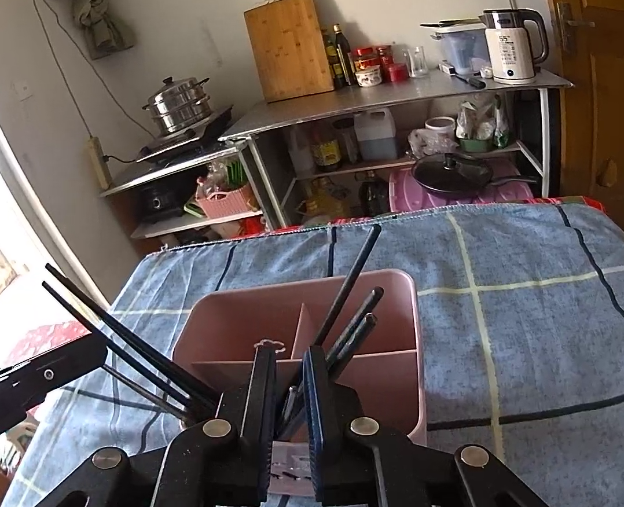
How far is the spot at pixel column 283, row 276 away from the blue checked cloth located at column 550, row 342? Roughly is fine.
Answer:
327 millimetres
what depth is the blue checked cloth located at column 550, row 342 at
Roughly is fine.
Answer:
270 millimetres
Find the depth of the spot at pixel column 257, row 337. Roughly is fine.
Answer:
251 millimetres
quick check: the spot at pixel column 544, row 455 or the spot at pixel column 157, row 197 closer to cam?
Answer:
The spot at pixel column 544, row 455
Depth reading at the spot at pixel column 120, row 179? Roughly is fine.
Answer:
1372 millimetres
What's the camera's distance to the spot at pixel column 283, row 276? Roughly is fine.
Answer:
462 millimetres
